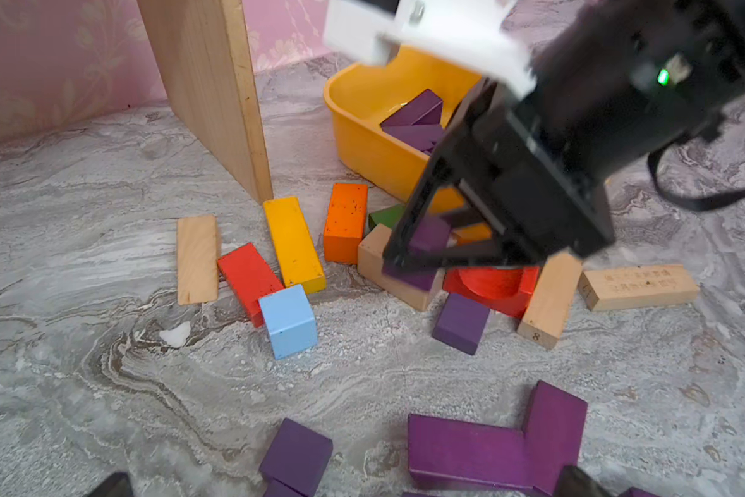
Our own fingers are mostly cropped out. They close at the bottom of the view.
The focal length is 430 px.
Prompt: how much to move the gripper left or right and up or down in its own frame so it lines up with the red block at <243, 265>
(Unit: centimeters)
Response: left 8 centimeters / down 7 centimeters

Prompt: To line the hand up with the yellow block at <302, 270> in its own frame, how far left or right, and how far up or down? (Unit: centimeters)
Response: left 3 centimeters / down 7 centimeters

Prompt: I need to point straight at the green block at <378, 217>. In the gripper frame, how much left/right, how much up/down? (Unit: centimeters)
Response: right 3 centimeters / down 5 centimeters

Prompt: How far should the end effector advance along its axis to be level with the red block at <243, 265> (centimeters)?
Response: 22 centimeters

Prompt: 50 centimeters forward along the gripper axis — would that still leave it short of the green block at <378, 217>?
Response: no

